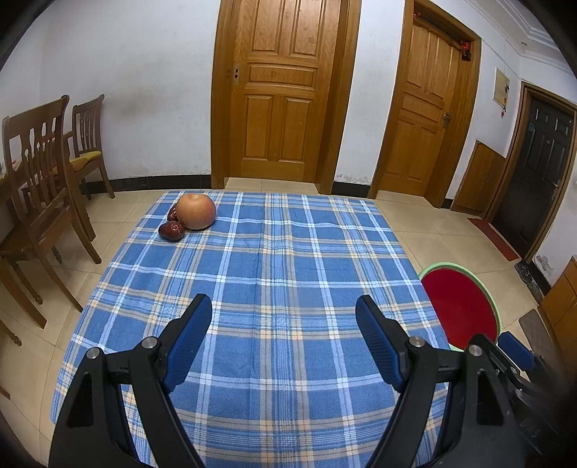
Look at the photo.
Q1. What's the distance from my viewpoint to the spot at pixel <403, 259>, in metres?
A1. 0.381 metres

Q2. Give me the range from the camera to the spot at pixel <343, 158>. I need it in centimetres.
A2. 164.5 centimetres

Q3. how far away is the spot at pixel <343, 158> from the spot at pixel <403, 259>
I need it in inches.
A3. 57.1 inches

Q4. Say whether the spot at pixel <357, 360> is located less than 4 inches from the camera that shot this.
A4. no

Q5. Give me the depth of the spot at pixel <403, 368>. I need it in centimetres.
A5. 6.2 centimetres

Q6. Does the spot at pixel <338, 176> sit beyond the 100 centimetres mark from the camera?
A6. yes

